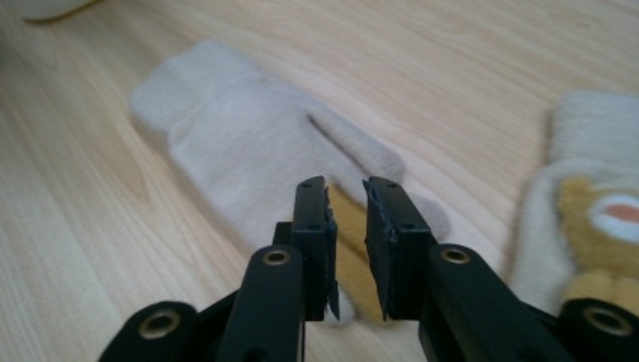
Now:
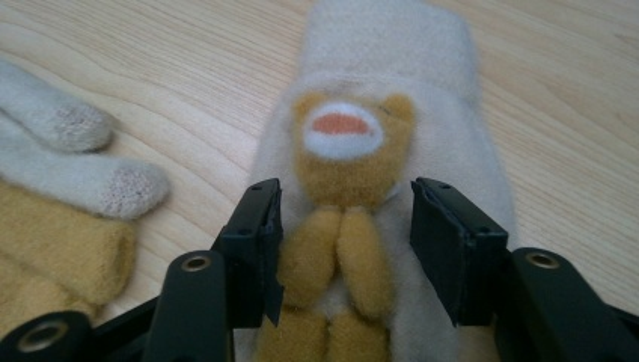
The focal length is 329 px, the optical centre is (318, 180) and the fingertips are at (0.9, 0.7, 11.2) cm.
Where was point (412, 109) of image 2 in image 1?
out of view
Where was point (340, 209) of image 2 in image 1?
[612, 276]
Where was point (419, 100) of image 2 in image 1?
out of view
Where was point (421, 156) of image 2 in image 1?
out of view
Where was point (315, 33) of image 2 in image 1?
[573, 125]
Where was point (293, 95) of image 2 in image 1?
[554, 173]
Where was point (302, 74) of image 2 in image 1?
[561, 157]
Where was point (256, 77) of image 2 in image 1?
[505, 146]
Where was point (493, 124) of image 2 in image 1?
out of view
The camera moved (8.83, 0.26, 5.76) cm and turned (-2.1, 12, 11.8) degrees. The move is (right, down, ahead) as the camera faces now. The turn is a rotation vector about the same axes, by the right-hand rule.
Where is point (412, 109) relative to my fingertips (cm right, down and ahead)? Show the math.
In image 1: out of view, so can't triangulate
Estimated depth ≈ 12.5 cm
Right of the camera = (x - centre x) · depth / focal length = (412 - 318) · 12.5 / 329 = 3.6 cm
Down from the camera = (y - centre y) · depth / focal length = (109 - 180) · 12.5 / 329 = -2.7 cm
Offset = (right, down, depth) - fingertips = (3.6, -2.7, 12.5) - (0.9, 0.7, 11.2) = (2.7, -3.4, 1.3) cm
Between the fingers? no
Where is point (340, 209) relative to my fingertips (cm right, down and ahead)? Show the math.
In image 1: (612, 276)
Lens distortion: small
With the camera's turn undone = (612, 276) rotated by (2.1, -12, -11.8) degrees = (515, 204)
Disparity in x = 515 - 340 = 175 px
Pixels from centre = 515 - 318 = 197 px
Depth = (focal length · move right - pixels from centre · move ahead) / disparity = (329 · 8.83 - 197 · 5.76) / 175 = (2905.07 - 1134.72) / 175 = 1770.35 / 175 = 10.1 cm
Right of the camera = (x - centre x) · depth / focal length = (340 - 318) · 10.1 / 329 = 0.7 cm
Down from the camera = (y - centre y) · depth / focal length = (209 - 180) · 10.1 / 329 = 0.9 cm
Offset = (right, down, depth) - fingertips = (0.7, 0.9, 10.1) - (0.9, 0.7, 11.2) = (-0.2, 0.2, -1.1) cm
Between the fingers? yes
